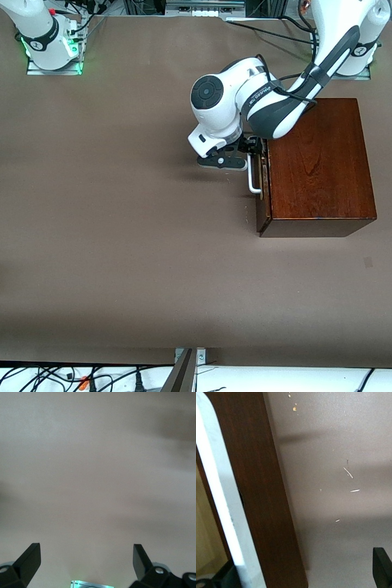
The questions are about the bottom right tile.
The TCP reaches the handle at (211, 477) after a tool-frame translation of 5.2 cm left, 6.5 cm up and 4.6 cm back.
